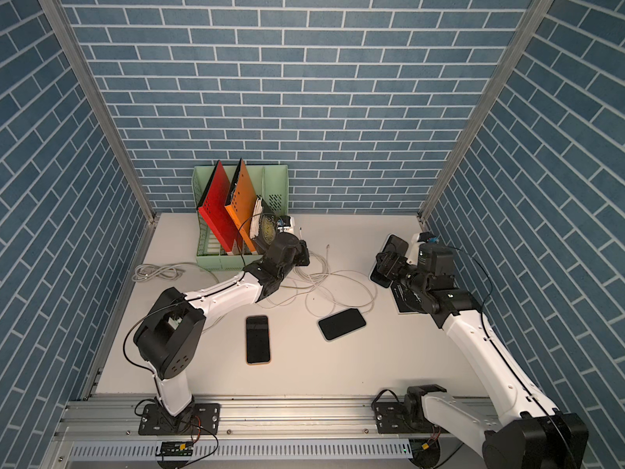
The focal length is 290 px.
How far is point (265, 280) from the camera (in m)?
0.646
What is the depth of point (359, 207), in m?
1.244
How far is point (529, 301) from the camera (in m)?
0.757
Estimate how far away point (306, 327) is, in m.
0.912
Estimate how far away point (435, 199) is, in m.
1.193
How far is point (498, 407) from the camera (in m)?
0.436
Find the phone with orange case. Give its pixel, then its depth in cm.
(257, 327), 89.1 cm
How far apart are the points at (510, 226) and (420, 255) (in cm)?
40.6
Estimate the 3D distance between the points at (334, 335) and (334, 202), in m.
0.568
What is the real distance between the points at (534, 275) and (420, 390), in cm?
42.6
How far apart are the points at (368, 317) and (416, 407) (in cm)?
31.0
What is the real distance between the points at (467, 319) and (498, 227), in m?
0.503
